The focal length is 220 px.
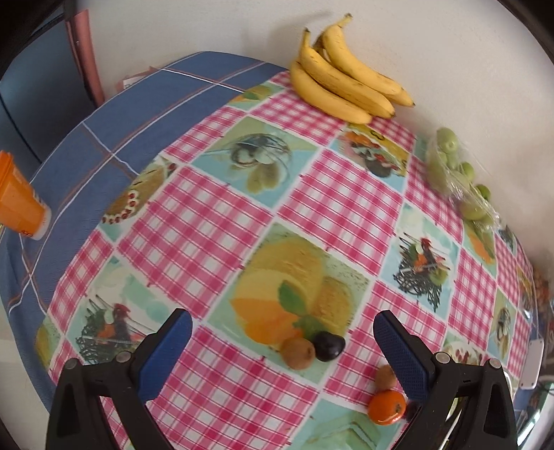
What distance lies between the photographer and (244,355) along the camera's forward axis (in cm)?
15.8

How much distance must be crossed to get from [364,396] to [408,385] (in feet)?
0.444

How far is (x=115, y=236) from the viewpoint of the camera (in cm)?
18.8

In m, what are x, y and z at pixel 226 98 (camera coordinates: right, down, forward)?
(-0.081, -0.208, 0.308)

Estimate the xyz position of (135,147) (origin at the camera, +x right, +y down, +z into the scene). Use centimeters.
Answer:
(-19.7, -11.3, 24.5)

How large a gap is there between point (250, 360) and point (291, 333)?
43 millimetres

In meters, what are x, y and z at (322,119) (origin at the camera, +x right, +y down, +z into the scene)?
(0.070, -0.165, 0.307)

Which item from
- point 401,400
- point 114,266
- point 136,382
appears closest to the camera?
point 136,382

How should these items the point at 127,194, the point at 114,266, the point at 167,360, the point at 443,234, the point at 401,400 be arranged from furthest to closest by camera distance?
the point at 443,234
the point at 127,194
the point at 114,266
the point at 401,400
the point at 167,360

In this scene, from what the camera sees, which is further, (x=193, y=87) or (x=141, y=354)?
(x=193, y=87)

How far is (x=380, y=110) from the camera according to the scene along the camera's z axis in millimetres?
269

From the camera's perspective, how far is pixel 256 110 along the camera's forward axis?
295 millimetres

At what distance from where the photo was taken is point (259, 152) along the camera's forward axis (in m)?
0.256

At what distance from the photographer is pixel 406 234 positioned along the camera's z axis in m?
0.231

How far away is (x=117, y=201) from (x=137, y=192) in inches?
1.12

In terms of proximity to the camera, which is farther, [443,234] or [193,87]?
[193,87]

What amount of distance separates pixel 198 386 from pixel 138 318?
8.2 centimetres

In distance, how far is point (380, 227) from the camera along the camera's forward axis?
0.755 ft

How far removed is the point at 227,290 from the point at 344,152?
0.740 feet

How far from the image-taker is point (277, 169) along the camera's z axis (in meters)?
0.246

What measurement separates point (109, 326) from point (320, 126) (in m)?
0.360

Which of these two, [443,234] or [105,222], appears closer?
[105,222]

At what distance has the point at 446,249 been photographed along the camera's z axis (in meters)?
0.231
